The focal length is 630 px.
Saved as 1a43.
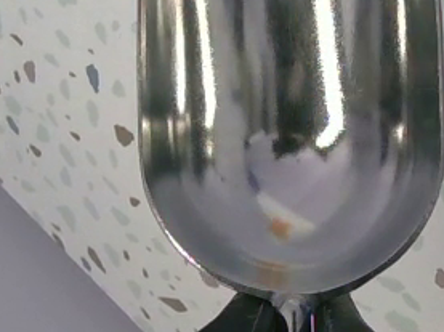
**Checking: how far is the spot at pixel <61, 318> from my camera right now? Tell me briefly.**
57.4 centimetres, roughly.

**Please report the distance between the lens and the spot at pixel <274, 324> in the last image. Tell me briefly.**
I'd say 10.1 centimetres.

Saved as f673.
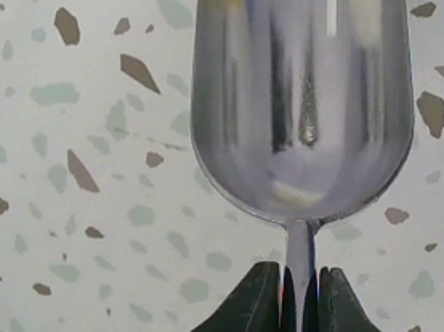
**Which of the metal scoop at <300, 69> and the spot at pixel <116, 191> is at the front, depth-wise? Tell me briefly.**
The metal scoop at <300, 69> is closest.

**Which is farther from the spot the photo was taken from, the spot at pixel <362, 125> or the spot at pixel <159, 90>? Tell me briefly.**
Probably the spot at pixel <159, 90>.

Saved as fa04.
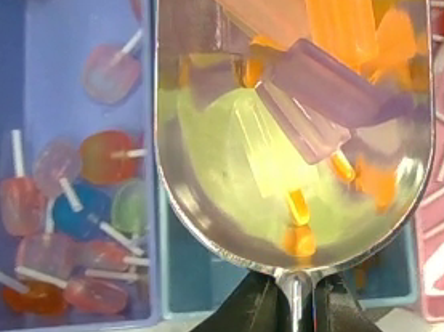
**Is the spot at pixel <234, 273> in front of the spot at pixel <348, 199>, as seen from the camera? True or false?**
false

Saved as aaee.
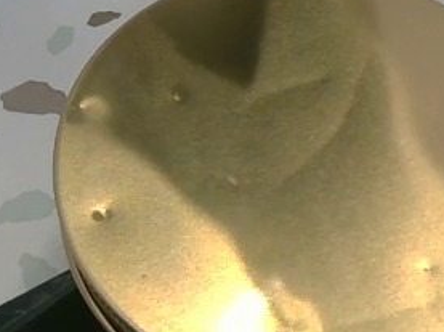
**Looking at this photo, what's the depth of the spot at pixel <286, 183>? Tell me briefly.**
Depth: 9.5 centimetres.

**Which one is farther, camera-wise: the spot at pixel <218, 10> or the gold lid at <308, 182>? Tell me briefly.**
The spot at pixel <218, 10> is more distant.

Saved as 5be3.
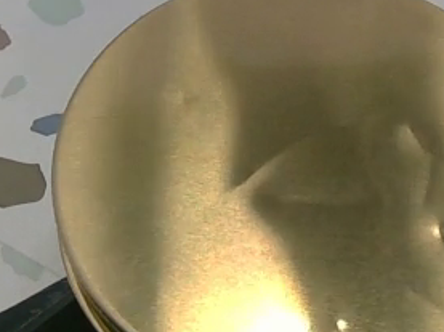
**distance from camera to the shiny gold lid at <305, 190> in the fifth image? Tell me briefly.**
Somewhere near 9.4 centimetres.

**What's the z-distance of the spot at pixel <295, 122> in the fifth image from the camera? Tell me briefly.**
Maybe 10.1 centimetres.

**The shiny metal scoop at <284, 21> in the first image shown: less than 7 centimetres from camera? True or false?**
false

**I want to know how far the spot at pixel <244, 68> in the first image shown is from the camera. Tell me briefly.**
11.8 centimetres or so.

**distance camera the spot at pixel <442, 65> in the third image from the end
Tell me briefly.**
It's about 24.5 centimetres away.

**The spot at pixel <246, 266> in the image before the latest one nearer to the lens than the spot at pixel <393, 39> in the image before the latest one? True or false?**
true

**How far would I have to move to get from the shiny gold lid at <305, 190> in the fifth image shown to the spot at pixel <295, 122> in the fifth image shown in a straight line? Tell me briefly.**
I'd say 1.3 centimetres.

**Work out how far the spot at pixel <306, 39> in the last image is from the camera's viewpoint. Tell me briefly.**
About 11.0 centimetres.

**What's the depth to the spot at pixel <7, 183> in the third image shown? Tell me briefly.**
25.4 centimetres.

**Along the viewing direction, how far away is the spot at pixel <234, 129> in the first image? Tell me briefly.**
Roughly 11.7 centimetres.

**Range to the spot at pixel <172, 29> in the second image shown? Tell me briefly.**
30.6 centimetres, roughly.

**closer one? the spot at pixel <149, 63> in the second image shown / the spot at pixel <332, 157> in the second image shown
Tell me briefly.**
The spot at pixel <332, 157> in the second image shown is closer to the camera.

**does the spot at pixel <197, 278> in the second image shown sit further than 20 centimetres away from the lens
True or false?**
true

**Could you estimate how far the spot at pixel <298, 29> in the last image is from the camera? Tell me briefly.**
Its depth is about 11.2 centimetres.

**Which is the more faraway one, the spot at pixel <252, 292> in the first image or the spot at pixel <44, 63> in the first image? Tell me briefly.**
I'd go with the spot at pixel <44, 63> in the first image.

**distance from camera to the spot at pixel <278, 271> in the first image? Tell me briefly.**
That's 11.3 centimetres.

